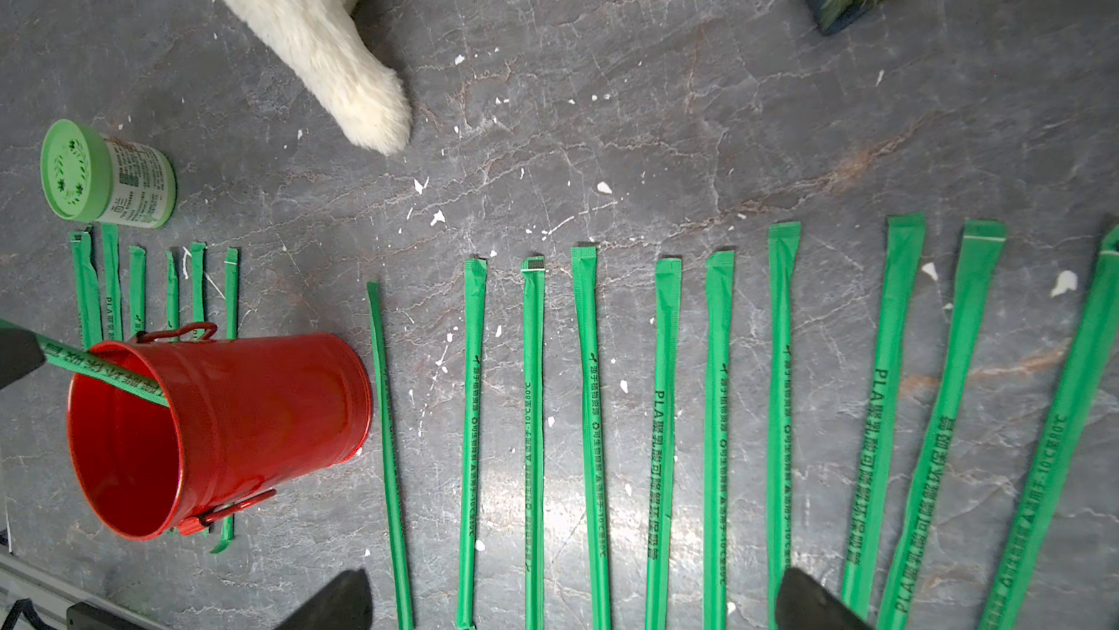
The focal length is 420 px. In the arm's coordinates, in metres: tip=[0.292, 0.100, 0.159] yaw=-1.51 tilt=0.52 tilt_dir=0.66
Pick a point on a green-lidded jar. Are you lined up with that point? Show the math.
Green-lidded jar: pixel (106, 177)
Spot straight below the gripper: (664, 438)
Error right in the image ≈ -0.399 m
Error up in the image ≈ 0.159 m
Image right, in the arm's axes = (cos(yaw), sin(yaw)) = (cos(-1.51), sin(-1.51)) = (0.061, -0.998)
Image up, in the arm's axes = (-sin(yaw), cos(yaw)) = (0.998, 0.061)
Move = error right × image right + error up × image up = -0.399 × (0.061, -0.998) + 0.159 × (0.998, 0.061) = (0.134, 0.408) m
Goal = tip + move = (0.292, 0.100) + (0.134, 0.408) = (0.426, 0.508) m
Length of the move = √(0.134² + 0.408²) = 0.429 m
Lined up (within 0.02 m)? 0.429 ≥ 0.02, so no
